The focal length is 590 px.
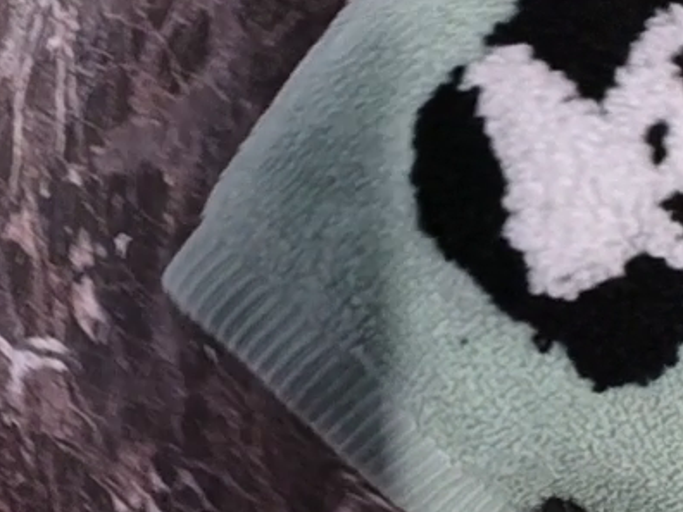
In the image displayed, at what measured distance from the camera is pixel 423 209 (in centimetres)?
8.4

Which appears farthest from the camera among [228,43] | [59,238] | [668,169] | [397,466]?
[59,238]

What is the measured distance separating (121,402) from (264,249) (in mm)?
72

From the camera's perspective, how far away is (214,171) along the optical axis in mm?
124

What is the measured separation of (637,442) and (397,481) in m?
0.041

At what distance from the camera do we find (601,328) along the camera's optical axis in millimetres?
74

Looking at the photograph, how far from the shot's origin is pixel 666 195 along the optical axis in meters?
0.067

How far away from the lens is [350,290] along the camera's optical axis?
9.2 centimetres

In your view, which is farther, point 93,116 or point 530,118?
point 93,116

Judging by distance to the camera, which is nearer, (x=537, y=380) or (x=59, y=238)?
(x=537, y=380)

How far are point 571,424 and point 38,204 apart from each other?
14.3cm

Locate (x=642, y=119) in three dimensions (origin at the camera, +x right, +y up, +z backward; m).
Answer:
(0.039, 0.017, -0.068)

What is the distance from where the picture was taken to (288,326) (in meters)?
0.100

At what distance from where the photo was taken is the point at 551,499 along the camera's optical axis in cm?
8.9

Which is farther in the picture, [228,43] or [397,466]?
[228,43]

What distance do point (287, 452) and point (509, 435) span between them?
0.180ft

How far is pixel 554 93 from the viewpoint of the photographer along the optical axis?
0.073 meters

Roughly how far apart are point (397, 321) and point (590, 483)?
0.130 feet

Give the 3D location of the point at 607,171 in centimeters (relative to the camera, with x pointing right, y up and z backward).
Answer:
(3.4, 1.1, -7.1)

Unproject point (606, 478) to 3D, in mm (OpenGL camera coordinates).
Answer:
(40, -34, -79)

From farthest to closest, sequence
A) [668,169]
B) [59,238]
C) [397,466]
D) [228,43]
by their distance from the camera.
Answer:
1. [59,238]
2. [228,43]
3. [397,466]
4. [668,169]

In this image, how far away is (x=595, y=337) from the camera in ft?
0.246

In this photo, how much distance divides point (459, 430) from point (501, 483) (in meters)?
0.012
